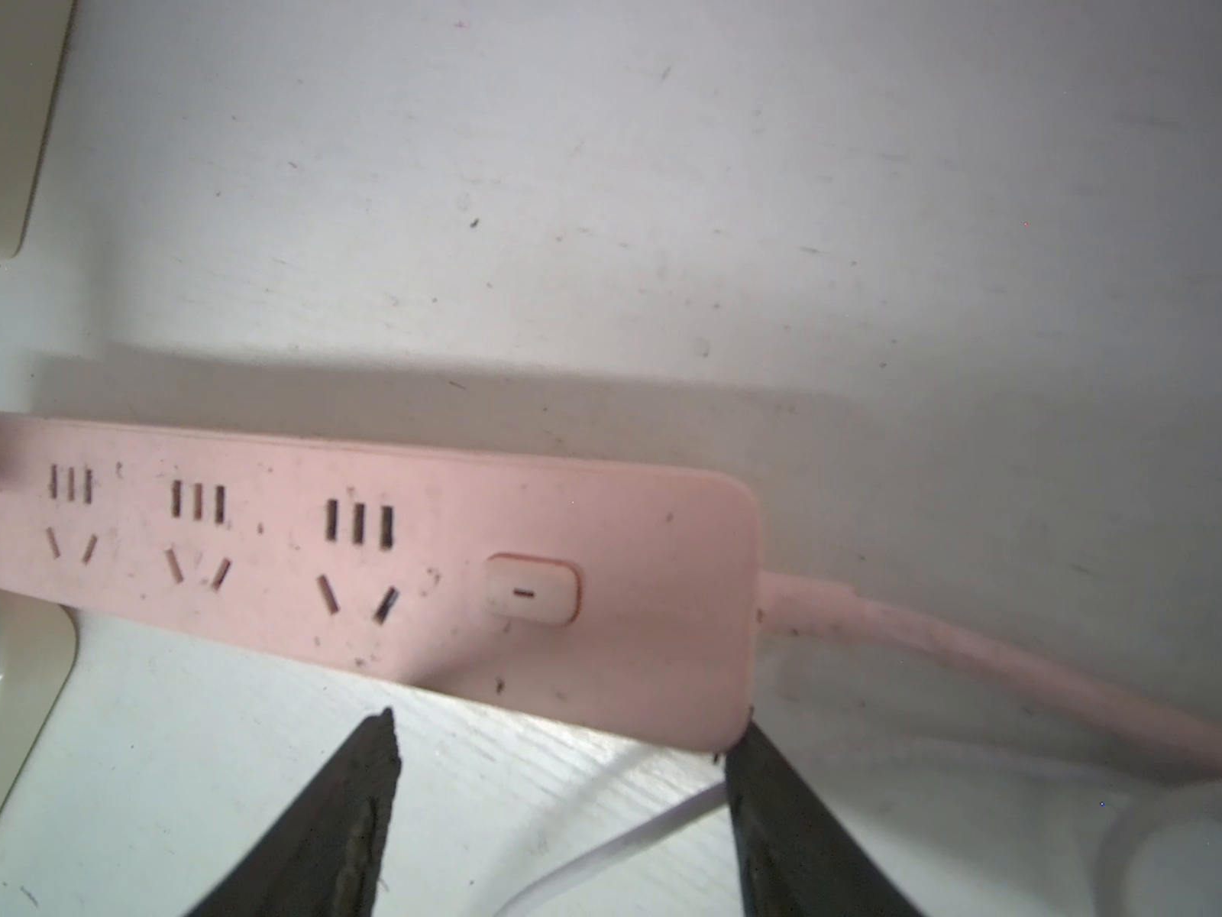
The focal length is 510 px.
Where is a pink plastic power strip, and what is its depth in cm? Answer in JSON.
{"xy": [551, 587], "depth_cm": 9.0}
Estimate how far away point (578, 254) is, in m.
0.11
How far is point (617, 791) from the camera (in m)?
0.12
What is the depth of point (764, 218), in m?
0.10
